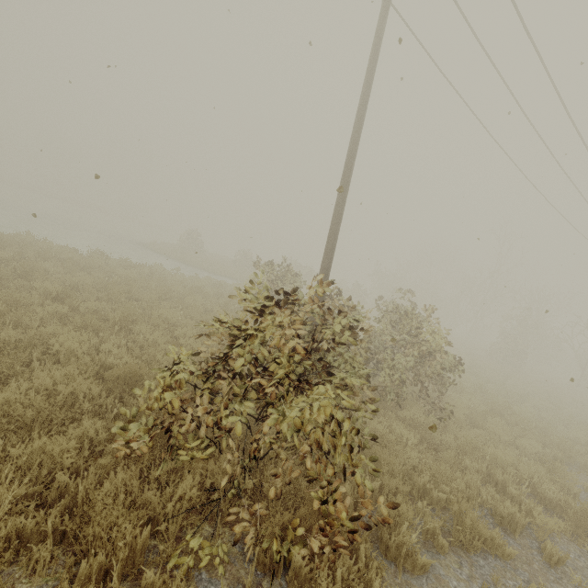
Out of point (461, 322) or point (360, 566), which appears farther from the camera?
point (461, 322)

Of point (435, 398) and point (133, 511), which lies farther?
point (435, 398)

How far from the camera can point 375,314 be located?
94.7ft

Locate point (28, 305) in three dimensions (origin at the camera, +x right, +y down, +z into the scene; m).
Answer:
(-5.70, 0.25, 6.30)

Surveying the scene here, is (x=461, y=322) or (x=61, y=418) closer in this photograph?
(x=61, y=418)

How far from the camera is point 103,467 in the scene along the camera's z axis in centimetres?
339

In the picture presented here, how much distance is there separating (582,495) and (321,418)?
322 inches

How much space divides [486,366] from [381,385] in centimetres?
1489

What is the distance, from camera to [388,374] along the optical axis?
738 cm

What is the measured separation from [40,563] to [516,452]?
9537 millimetres

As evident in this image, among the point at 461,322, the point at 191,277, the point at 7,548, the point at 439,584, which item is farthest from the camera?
the point at 461,322

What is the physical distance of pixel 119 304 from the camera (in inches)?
316

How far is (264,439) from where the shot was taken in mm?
3344

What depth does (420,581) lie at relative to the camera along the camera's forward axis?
3369 millimetres

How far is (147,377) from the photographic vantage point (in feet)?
17.4

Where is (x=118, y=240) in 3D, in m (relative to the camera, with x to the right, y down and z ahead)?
(-15.41, -4.73, 25.89)

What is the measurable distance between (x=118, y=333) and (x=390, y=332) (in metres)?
6.85

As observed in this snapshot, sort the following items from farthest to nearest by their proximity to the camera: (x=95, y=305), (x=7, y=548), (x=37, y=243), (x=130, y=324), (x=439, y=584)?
(x=37, y=243) → (x=95, y=305) → (x=130, y=324) → (x=439, y=584) → (x=7, y=548)
